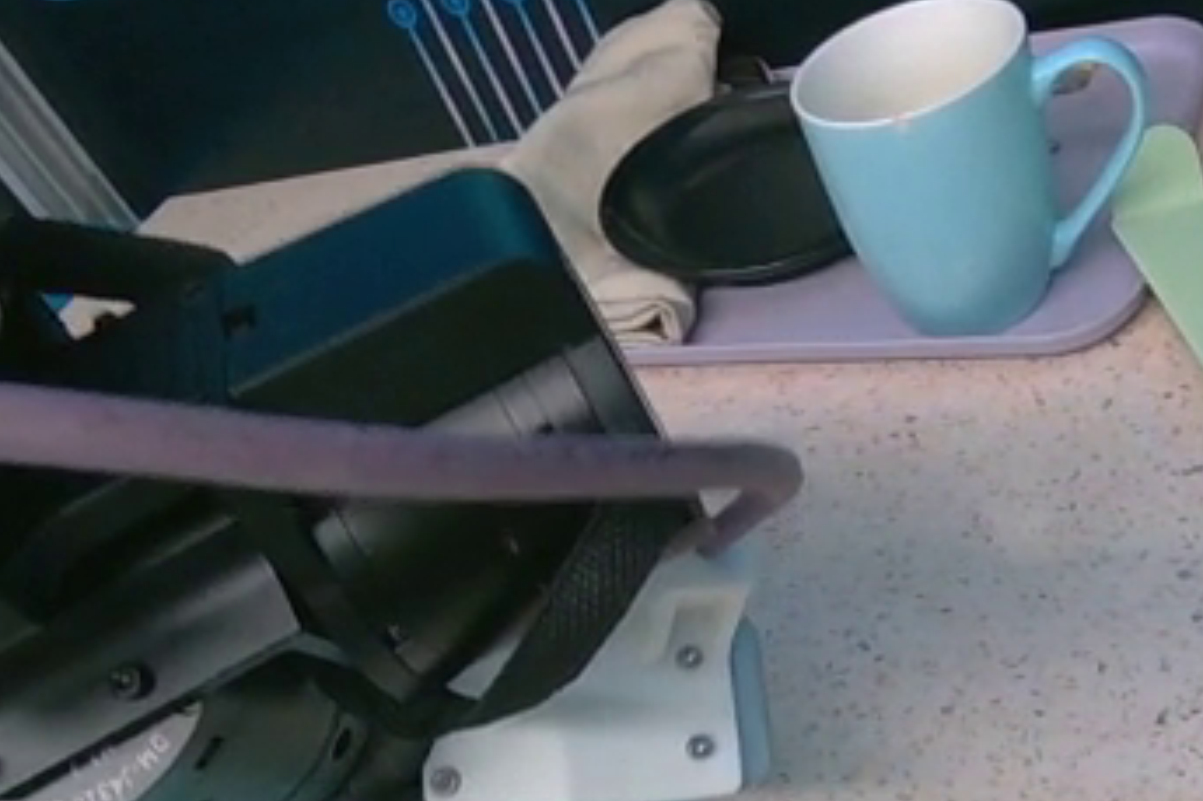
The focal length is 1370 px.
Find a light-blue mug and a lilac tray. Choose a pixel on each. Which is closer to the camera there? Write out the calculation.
Light-blue mug: pixel (928, 138), depth: about 44.5 cm
Lilac tray: pixel (1050, 309), depth: about 51.1 cm
Depths: 44.5 < 51.1
Closer to the camera: light-blue mug
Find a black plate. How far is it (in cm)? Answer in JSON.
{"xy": [736, 204], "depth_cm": 61.4}
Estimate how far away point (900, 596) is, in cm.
44.6
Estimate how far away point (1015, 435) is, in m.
0.48
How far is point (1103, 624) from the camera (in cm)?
41.0
